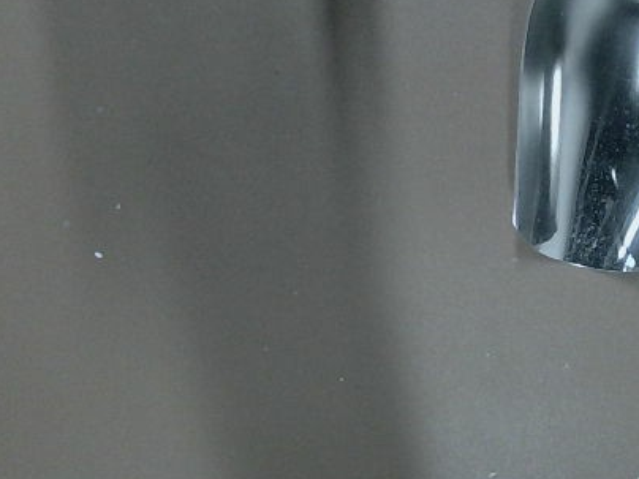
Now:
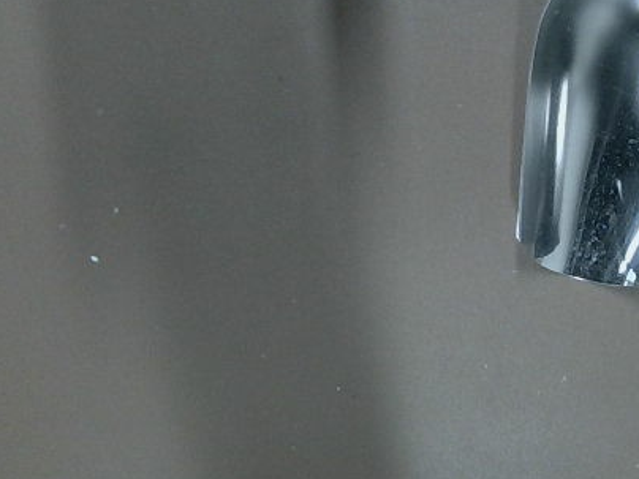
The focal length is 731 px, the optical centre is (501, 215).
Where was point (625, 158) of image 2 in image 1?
[622, 144]
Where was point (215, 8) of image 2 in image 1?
[210, 3]
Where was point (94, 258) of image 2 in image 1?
[98, 254]
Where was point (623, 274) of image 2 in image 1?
[623, 260]
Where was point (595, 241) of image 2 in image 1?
[594, 227]
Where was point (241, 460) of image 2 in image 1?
[246, 452]
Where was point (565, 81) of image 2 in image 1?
[558, 67]
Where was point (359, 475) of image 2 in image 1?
[364, 465]
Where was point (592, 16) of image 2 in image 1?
[584, 0]
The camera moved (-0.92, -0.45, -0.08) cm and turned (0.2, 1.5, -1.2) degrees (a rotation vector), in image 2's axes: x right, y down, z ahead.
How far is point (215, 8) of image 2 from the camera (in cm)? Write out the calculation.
Match in image 1: (210, 3)
Lens distortion: small
Corrected for the turn = (210, 3) rotated by (-0.2, -1.5, 1.2) degrees = (192, -3)
Shift in x = 192 - 215 = -23 px
Pixels from centre = 192 - 501 = -309 px
Depth = (focal length × move right - pixels from centre × move ahead) / shift = (731 × (-0.92) - (-309) × (-0.08)) / (-23) = (-672.52 - 24.72) / (-23) = -697.24 / (-23) = 30.3 cm
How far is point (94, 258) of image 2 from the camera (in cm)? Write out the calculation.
Match in image 1: (98, 254)
Lens distortion: small
Corrected for the turn = (98, 254) rotated by (-0.2, -1.5, 1.2) degrees = (72, 248)
Shift in x = 72 - 94 = -22 px
Pixels from centre = 72 - 501 = -429 px
Depth = (focal length × move right - pixels from centre × move ahead) / shift = (731 × (-0.92) - (-429) × (-0.08)) / (-22) = (-672.52 - 34.32) / (-22) = -706.84 / (-22) = 32.1 cm
